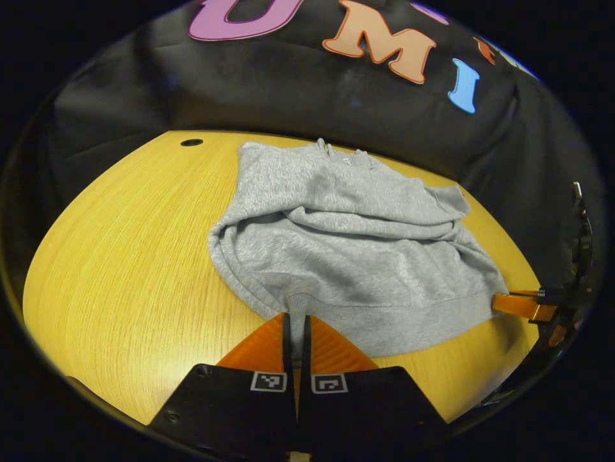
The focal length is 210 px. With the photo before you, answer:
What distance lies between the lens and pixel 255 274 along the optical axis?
157mm

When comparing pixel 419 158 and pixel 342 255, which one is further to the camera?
pixel 419 158

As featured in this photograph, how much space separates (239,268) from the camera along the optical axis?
0.154m

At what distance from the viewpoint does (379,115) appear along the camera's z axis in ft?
1.518

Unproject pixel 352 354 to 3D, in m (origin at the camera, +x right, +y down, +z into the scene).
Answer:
(0.024, 0.072, 0.087)

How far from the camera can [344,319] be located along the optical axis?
143 mm

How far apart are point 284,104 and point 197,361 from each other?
0.566 meters

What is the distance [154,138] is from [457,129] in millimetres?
959

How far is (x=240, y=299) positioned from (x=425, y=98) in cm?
70.2

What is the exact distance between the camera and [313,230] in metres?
0.210

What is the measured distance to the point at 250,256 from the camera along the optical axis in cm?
16.9

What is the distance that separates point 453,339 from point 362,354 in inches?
5.67

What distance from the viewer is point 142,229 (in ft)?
0.548

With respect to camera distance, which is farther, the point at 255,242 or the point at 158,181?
the point at 158,181

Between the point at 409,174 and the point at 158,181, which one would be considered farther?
the point at 409,174

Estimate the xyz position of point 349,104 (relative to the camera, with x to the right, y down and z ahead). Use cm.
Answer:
(11.3, -37.9, 43.8)

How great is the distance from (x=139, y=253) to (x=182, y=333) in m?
0.100

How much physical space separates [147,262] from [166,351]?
0.093 m

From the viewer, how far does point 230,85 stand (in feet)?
1.158

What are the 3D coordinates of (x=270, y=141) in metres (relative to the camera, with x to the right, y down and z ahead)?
(-0.087, -0.244, 0.445)

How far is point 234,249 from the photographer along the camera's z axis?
0.552 feet

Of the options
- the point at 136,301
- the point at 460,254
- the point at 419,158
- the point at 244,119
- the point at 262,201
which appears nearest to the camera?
the point at 136,301

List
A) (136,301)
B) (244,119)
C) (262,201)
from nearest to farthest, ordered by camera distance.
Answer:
(136,301) → (262,201) → (244,119)
